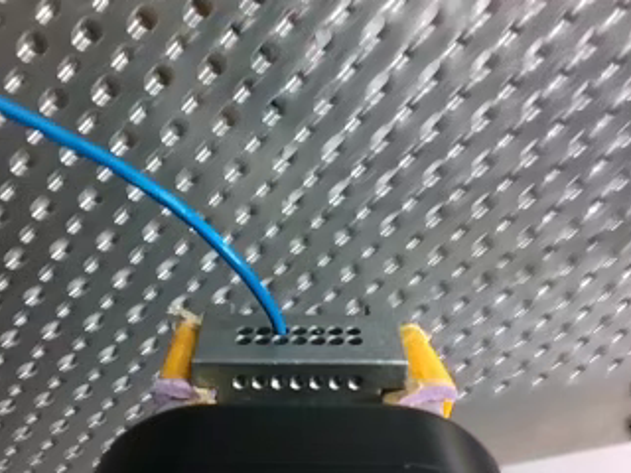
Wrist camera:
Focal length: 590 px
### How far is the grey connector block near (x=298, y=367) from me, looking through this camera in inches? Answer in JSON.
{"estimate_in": 4.9}

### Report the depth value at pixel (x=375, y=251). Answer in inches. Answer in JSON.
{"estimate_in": 10.5}

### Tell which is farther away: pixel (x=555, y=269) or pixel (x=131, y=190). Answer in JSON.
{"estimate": "pixel (x=555, y=269)"}

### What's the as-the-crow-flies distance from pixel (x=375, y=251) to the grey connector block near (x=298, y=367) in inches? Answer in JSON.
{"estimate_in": 5.9}

